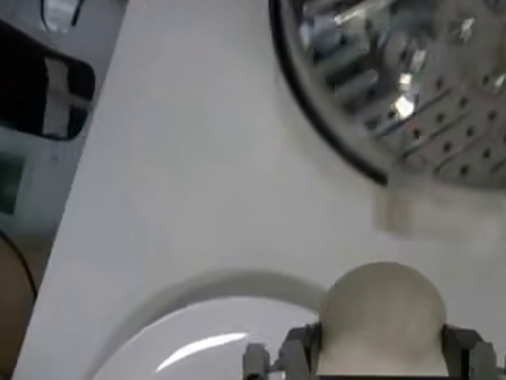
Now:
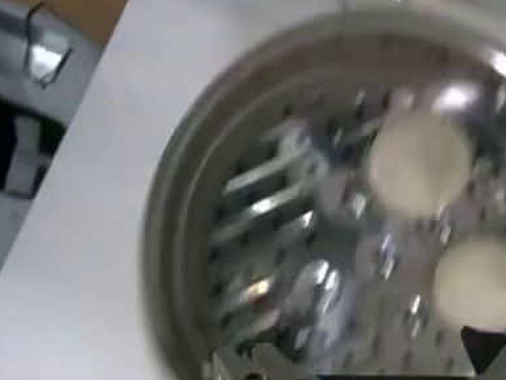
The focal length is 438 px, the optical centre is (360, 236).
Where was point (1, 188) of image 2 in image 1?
[39, 132]
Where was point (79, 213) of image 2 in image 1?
[155, 65]
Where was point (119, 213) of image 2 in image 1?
[191, 63]
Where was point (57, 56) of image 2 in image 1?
[72, 3]
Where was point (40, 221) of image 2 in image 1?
[120, 74]
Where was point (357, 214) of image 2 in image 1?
out of view
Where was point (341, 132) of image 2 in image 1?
out of view
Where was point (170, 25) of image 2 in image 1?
out of view
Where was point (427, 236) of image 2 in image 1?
[495, 11]
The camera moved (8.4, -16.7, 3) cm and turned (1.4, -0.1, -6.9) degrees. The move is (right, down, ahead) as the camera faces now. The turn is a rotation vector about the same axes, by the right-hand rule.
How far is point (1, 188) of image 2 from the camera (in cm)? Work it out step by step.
Match in image 1: (39, 132)
Lens distortion: small
Without the rotation = (39, 132) rotated by (-1.4, 0.1, 6.9) degrees = (56, 106)
Shift in y = 106 - 188 = -82 px
Pixels from centre = 106 - 236 = -130 px
Depth = (focal length * move down - pixels from centre * move ahead) / shift = (438 * (-16.7) - (-130) * 3) / (-82) = (-7314.6 - (-390)) / (-82) = -6924.6 / (-82) = 84.4 cm
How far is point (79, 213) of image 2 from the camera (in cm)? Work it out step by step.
Match in image 1: (155, 65)
Lens distortion: small
Without the rotation = (155, 65) rotated by (-1.4, 0.1, 6.9) degrees = (179, 54)
Shift in y = 54 - 213 = -159 px
Pixels from centre = 54 - 236 = -182 px
Depth = (focal length * move down - pixels from centre * move ahead) / shift = (438 * (-16.7) - (-182) * 3) / (-159) = (-7314.6 - (-546)) / (-159) = -6768.6 / (-159) = 42.6 cm
